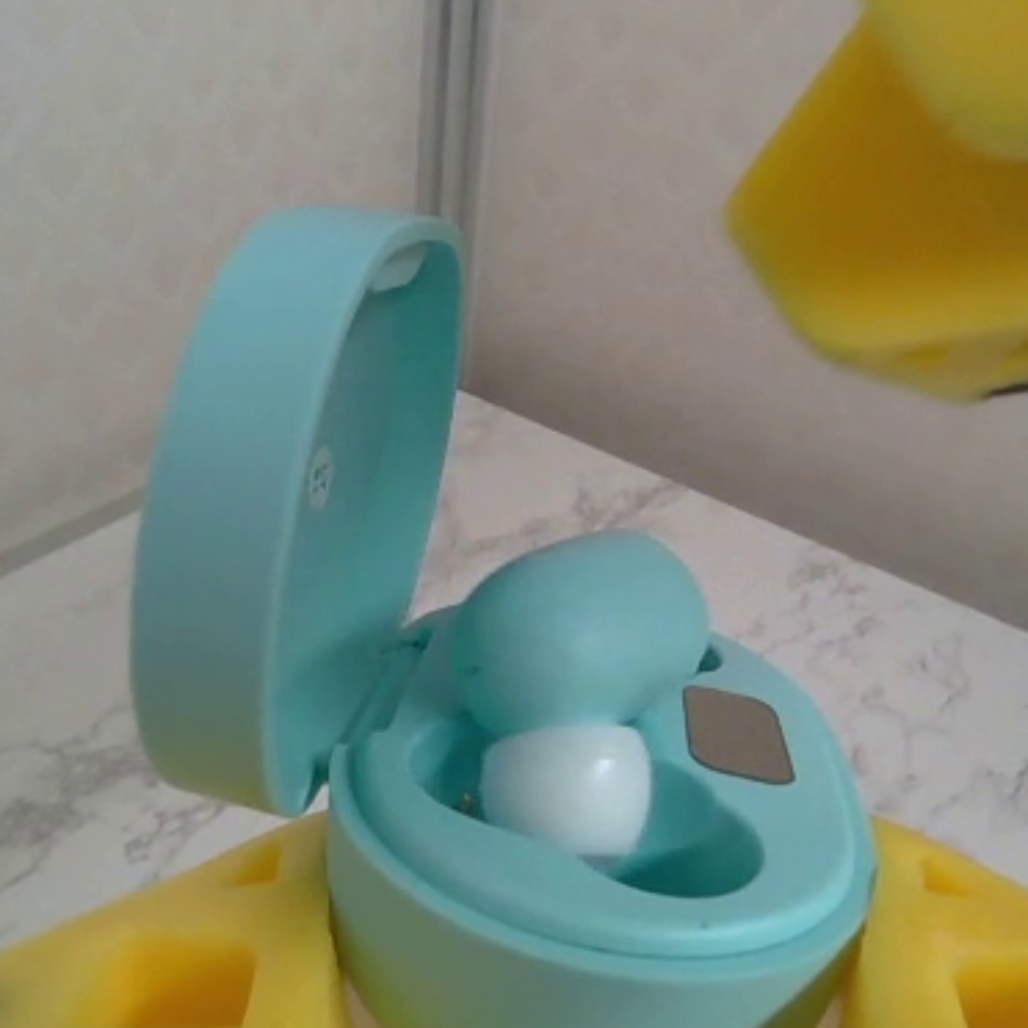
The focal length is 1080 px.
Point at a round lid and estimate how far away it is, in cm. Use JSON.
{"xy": [302, 443], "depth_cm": 7.6}
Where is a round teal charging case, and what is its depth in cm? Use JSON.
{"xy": [634, 990], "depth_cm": 6.5}
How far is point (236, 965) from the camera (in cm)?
7.0
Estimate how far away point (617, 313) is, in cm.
80.8
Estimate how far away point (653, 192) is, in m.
0.750
